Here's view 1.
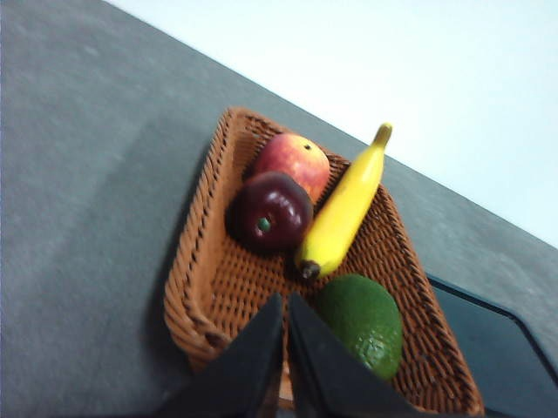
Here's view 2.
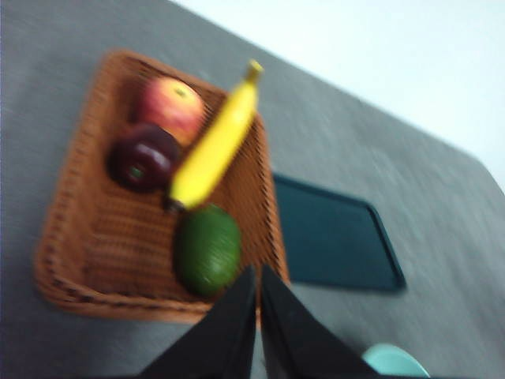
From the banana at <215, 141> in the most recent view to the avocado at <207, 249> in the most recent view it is 135 mm.
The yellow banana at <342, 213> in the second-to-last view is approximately 38 mm in width.
